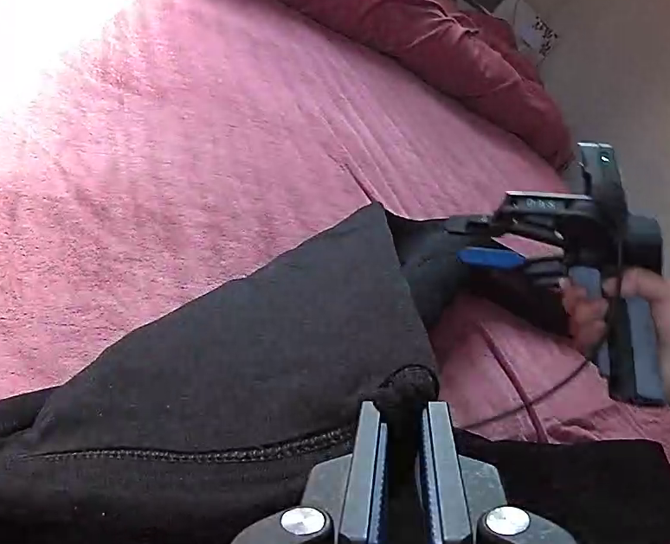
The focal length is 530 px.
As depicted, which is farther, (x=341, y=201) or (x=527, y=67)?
(x=527, y=67)

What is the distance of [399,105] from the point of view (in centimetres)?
101.2

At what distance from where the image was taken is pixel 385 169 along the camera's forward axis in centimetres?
73.8

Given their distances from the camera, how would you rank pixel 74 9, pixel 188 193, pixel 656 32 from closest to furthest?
pixel 188 193 < pixel 74 9 < pixel 656 32

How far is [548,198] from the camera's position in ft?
1.313

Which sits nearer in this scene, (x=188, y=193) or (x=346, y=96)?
(x=188, y=193)

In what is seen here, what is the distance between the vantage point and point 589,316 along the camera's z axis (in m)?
0.382

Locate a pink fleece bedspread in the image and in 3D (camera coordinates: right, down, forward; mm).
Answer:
[138,153], at (-177, -104, 443)

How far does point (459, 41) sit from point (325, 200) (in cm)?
95.1

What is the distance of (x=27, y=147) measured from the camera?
0.373 m

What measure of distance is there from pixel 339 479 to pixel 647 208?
7.746 ft

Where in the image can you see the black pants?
(241, 360)

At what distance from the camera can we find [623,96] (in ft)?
7.000

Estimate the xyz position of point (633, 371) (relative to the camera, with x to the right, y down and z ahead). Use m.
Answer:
(0.210, 0.072, 0.329)

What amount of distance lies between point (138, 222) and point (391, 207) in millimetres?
352

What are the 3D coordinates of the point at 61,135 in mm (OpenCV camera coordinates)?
(-238, -115, 404)

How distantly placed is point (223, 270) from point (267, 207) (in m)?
0.112

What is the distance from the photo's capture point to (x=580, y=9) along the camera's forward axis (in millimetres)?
2365

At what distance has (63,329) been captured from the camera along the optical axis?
29.8cm
